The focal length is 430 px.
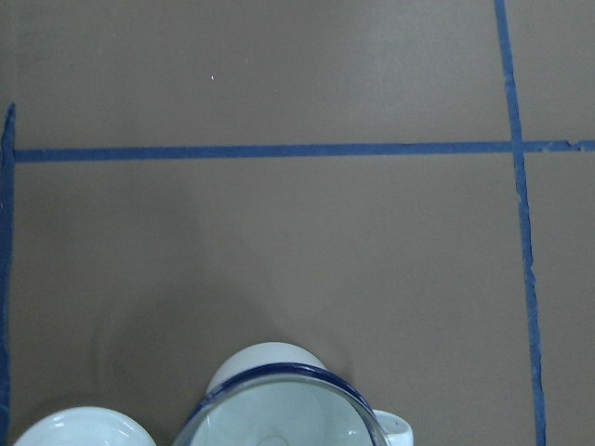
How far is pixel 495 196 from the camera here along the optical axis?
35.5 cm

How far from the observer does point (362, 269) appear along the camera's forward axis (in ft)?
1.11

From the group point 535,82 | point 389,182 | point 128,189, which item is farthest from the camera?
point 535,82

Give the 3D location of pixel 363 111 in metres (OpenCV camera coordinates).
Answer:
(0.052, -0.092, 0.347)

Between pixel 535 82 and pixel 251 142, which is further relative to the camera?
pixel 535 82

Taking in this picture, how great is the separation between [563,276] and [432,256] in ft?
0.37

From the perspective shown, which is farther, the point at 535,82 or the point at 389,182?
the point at 535,82

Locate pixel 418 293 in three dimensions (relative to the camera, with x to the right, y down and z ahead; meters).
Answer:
(0.095, 0.053, 0.341)

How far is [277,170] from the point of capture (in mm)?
335

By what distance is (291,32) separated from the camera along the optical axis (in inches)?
13.63

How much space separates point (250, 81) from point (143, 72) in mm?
81

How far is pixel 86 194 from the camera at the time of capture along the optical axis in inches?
12.50

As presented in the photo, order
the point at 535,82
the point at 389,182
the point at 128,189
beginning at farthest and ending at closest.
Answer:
1. the point at 535,82
2. the point at 389,182
3. the point at 128,189

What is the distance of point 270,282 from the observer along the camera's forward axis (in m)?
0.33

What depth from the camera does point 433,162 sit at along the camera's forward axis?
1.152 feet

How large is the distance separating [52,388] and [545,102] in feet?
1.47

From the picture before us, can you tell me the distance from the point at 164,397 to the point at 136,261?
0.329ft

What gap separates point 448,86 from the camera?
0.36m

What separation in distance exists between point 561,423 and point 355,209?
0.24m

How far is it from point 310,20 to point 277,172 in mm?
128

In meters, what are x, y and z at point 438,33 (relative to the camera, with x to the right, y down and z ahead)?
(0.117, -0.160, 0.361)

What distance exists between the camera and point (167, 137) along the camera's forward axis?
32.8cm

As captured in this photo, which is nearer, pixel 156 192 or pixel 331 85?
pixel 156 192
